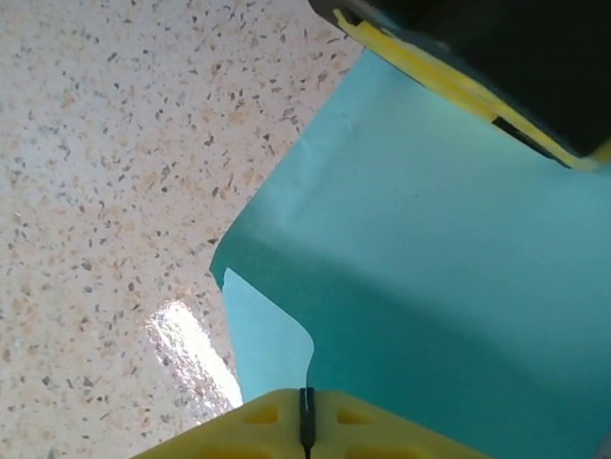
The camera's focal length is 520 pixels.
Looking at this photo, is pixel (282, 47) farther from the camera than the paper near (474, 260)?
Yes
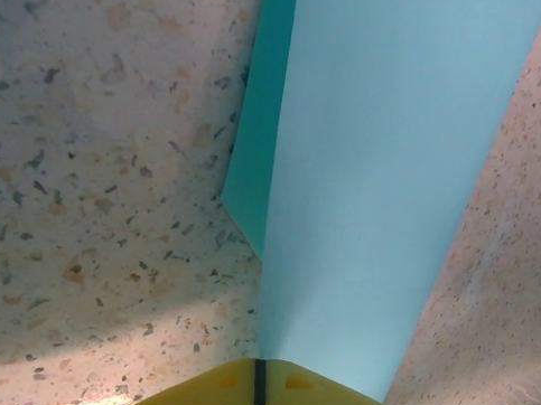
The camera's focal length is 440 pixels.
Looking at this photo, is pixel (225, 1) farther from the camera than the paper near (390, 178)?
No
